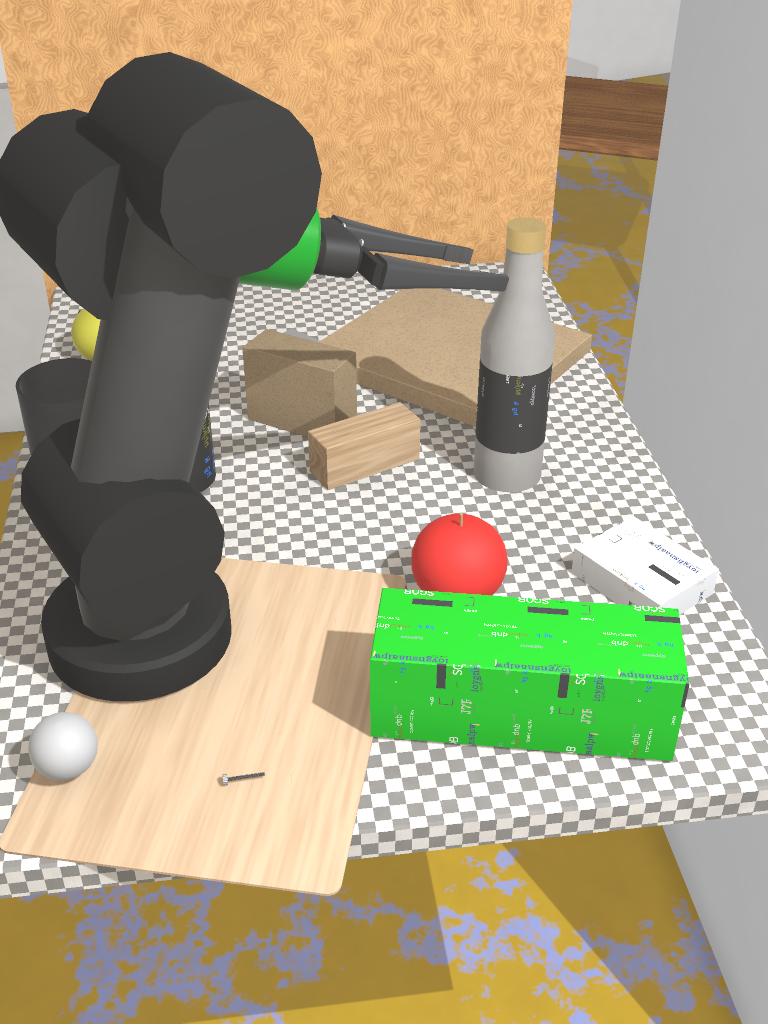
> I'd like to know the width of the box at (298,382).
10.7 cm
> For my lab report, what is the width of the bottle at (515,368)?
5.8 cm
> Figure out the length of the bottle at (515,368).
23.6 cm
